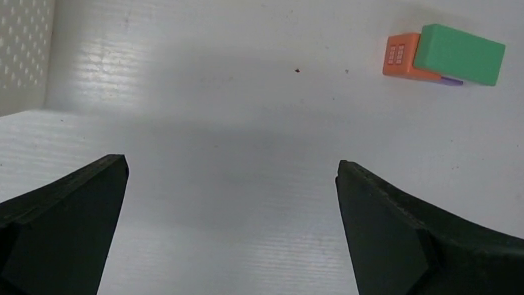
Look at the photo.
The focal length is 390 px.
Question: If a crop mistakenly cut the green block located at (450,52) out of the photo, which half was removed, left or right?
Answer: right

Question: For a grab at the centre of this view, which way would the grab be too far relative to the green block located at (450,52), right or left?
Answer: left

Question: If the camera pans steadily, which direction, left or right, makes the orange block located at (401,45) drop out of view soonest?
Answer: left

